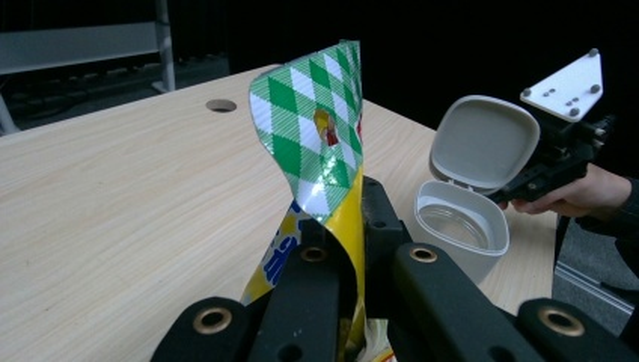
After turning this image 90 degrees to the left, is the lid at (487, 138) in the top or bottom half?
Top
In this frame rotated by 180 degrees, is the lid to the left or right of the green-and-white checked strip?
Left
With +z pointing forward from the camera, does the lid have the lesser z coordinate compared with the green-and-white checked strip?
No
If the camera moved only as far as the lid is away, would it still fall short of the green-and-white checked strip?
No
